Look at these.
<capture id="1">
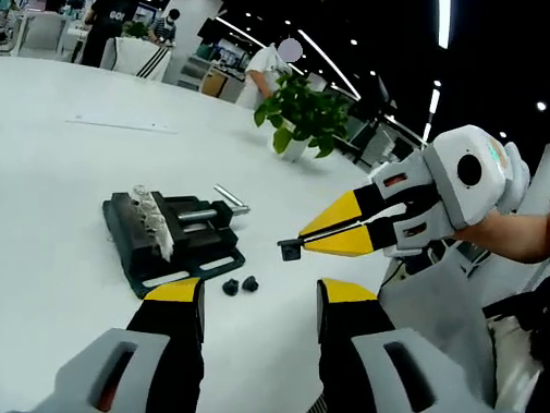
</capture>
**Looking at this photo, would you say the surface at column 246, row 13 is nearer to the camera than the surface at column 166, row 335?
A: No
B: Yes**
A

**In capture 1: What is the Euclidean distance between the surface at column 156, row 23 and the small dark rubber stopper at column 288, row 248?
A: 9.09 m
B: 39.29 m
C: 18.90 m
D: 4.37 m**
D

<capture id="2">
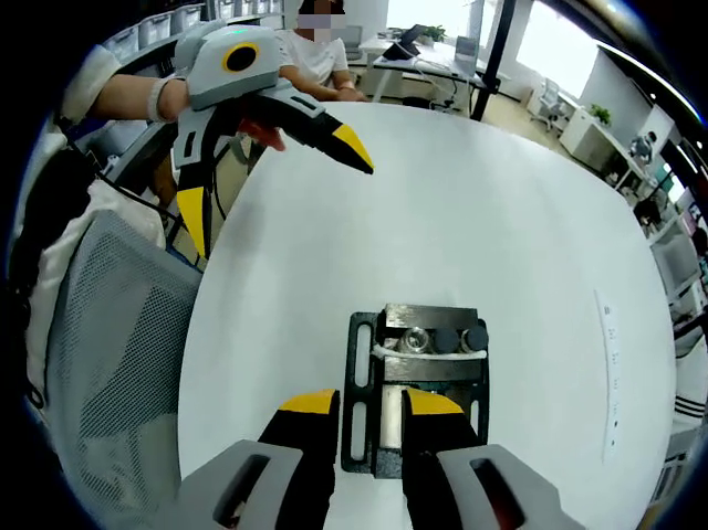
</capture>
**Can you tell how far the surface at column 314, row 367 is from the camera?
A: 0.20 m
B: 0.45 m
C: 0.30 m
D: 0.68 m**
A

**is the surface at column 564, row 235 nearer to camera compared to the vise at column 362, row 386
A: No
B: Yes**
A

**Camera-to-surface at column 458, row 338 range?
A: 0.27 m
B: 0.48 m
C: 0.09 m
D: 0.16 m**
D

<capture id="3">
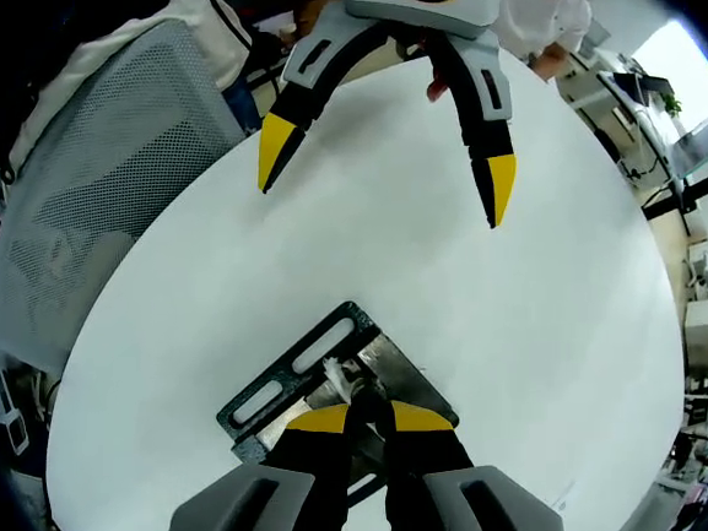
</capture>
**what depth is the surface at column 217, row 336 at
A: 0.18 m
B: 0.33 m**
A

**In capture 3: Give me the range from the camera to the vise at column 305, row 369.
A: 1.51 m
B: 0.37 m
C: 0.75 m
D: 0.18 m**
D

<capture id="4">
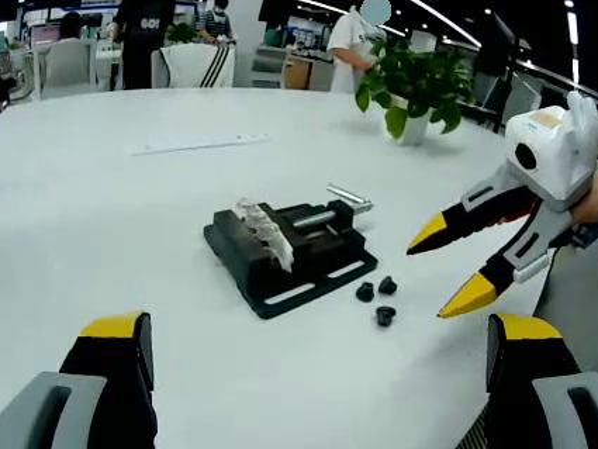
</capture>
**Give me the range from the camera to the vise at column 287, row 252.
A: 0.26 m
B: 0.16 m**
A

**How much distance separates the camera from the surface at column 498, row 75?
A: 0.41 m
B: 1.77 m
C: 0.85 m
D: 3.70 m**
B

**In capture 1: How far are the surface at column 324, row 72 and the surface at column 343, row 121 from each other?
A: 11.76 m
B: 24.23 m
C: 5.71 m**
C

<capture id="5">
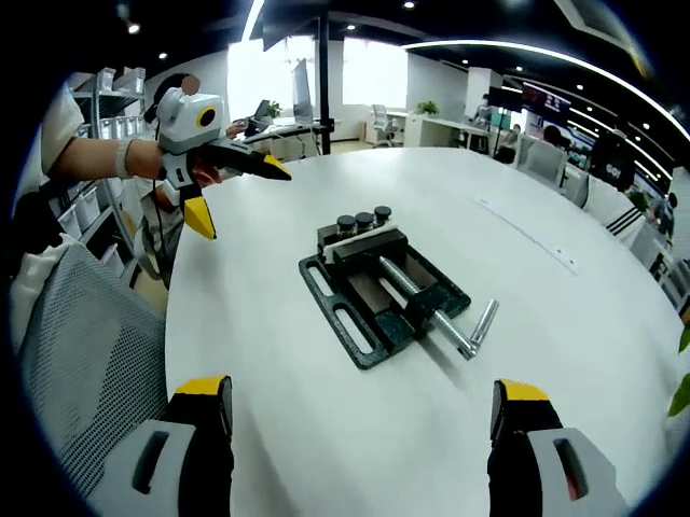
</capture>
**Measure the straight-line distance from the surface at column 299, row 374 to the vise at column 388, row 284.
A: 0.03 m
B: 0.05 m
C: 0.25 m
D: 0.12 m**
D

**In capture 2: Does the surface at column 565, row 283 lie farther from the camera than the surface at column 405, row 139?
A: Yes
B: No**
B

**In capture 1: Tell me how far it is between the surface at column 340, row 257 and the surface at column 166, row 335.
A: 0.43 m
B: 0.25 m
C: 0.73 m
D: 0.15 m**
A

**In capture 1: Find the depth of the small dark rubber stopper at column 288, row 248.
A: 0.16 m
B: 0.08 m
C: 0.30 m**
A

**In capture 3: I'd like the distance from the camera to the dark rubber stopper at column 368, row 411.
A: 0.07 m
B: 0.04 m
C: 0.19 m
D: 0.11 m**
D

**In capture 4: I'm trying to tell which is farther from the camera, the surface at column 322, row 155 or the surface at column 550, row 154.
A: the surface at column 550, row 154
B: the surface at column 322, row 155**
B

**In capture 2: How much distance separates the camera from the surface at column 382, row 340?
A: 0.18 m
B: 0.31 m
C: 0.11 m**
A

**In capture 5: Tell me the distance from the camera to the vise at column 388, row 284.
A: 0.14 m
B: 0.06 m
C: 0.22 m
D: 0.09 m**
C

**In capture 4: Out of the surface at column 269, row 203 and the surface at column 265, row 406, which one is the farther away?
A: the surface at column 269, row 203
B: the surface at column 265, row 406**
A

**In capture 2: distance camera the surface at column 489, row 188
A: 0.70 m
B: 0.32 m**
B

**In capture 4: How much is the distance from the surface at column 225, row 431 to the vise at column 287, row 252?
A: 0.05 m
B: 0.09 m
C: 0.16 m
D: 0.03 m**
C

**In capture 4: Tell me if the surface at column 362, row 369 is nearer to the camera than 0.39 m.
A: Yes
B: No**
A

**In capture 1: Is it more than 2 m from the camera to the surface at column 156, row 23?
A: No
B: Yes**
B

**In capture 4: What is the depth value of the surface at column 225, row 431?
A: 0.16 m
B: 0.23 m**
A

